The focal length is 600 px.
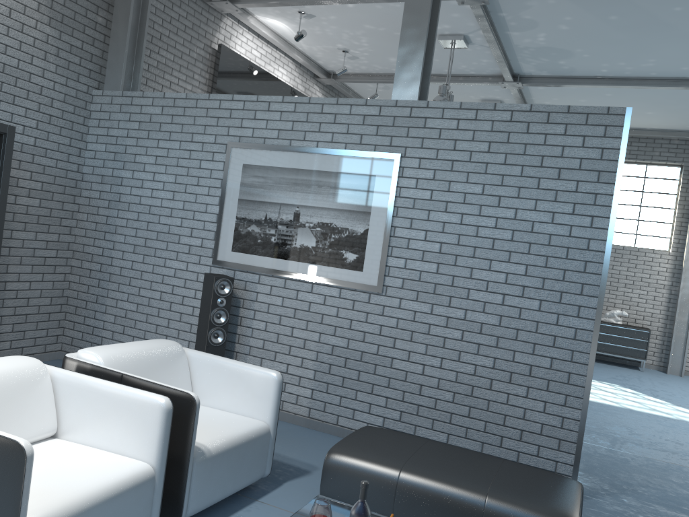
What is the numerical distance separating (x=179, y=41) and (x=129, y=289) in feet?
9.43

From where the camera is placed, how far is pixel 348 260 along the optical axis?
441 cm

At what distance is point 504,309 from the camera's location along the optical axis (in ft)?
13.0

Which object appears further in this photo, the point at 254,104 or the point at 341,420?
the point at 254,104

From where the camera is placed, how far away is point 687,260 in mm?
9755

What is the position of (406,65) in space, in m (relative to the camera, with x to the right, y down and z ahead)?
(0.45, -1.40, 4.32)

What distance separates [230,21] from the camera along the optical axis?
7190 millimetres

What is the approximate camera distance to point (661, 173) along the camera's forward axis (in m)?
10.3

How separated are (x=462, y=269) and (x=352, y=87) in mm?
6606

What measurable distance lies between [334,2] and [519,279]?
380cm

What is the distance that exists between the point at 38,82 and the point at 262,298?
2610 millimetres

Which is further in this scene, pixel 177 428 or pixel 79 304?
pixel 79 304

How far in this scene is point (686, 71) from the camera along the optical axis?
711 centimetres

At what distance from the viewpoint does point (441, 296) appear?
13.6ft

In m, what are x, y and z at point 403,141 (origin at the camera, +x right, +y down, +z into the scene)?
(0.42, -0.84, 4.29)

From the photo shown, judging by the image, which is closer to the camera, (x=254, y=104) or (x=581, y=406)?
(x=581, y=406)

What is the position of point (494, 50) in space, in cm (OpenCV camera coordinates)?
(175, -243, 695)

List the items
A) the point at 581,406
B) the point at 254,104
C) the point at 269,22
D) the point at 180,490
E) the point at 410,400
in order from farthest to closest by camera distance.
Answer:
the point at 269,22
the point at 254,104
the point at 410,400
the point at 581,406
the point at 180,490

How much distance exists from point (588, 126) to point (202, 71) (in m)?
4.59

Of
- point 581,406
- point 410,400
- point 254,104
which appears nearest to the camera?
point 581,406

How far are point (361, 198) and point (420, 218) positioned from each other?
0.47 m

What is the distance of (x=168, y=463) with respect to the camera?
2.73 meters

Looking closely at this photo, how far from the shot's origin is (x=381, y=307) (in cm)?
432
